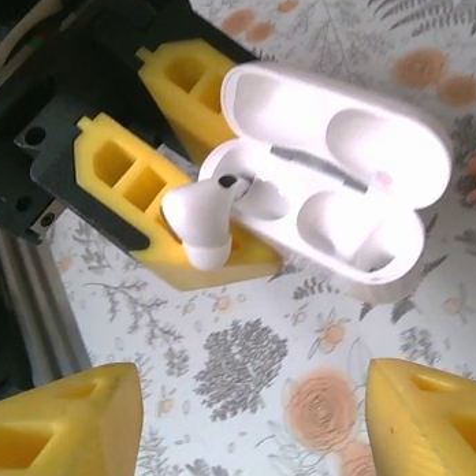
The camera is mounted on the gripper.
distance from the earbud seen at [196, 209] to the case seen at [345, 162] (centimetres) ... 3.6
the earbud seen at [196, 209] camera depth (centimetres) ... 12.5
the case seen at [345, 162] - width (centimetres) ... 5.3
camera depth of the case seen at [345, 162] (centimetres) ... 12.3
